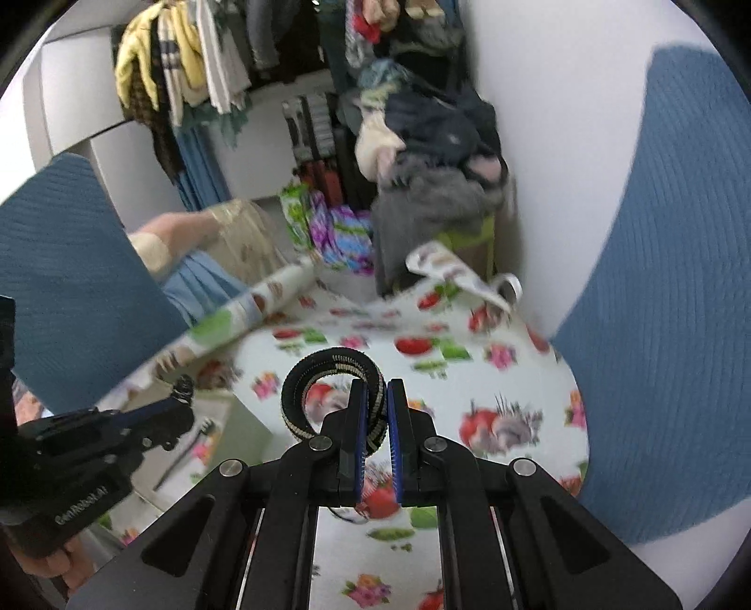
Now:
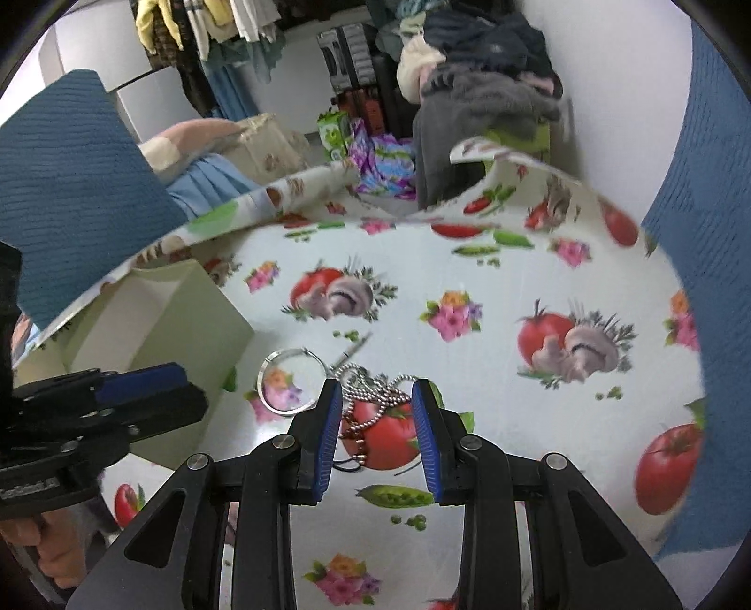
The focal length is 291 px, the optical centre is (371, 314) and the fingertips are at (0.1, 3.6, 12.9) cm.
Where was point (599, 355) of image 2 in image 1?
[516, 435]
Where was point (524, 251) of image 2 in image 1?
[464, 363]
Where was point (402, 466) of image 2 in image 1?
[392, 515]
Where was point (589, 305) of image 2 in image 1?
[511, 398]
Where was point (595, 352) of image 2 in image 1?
[513, 434]
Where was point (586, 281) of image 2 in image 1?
[511, 380]
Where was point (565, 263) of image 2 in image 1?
[496, 368]
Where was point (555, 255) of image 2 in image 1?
[488, 363]
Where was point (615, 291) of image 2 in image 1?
[531, 386]
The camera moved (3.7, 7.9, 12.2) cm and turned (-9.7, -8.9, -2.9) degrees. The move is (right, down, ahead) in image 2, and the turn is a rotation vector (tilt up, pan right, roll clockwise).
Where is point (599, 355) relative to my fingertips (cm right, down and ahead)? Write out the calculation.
Same point in image 1: (516, 435)
Lens distortion: too large to triangulate
Depth ≈ 19.0 cm
Right of the camera ≈ 19.4 cm
Down from the camera ≈ 3.5 cm
From the fingertips = (right, down, depth) - fingertips = (19.4, 3.5, 19.0) - (0.1, 3.6, 12.9) = (19.3, -0.1, 6.1) cm
Between the fingers? no
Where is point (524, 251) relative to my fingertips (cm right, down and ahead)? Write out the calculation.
Same point in image 1: (464, 363)
Lens distortion: too large to triangulate
Depth ≈ 27.7 cm
Right of the camera ≈ 16.4 cm
Down from the camera ≈ -6.8 cm
From the fingertips = (right, down, depth) - fingertips = (16.4, -6.8, 27.7) - (0.1, 3.6, 12.9) = (16.3, -10.4, 14.8) cm
Between the fingers? no
